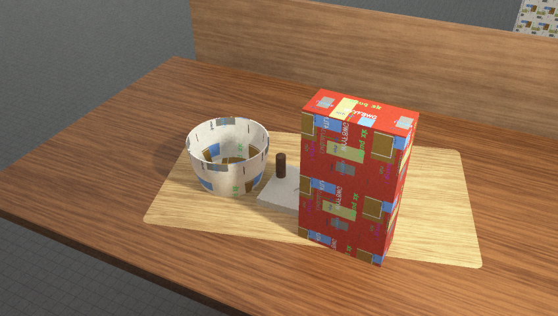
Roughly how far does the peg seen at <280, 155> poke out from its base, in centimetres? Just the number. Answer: 4.6
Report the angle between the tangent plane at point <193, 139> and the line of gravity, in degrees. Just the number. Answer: 5
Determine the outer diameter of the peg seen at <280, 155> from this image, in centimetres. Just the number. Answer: 1.9
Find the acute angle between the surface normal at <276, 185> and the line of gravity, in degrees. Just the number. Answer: 0
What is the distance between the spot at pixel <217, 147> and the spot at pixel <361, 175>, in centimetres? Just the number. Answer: 37.5
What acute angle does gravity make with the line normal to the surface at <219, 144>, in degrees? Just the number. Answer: 77
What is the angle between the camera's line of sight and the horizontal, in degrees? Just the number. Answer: 37
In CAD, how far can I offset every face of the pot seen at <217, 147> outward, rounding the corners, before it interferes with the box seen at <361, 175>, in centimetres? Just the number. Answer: 10.8
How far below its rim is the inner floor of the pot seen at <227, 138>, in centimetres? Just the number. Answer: 8.5
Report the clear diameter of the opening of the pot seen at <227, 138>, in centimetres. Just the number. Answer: 14.5
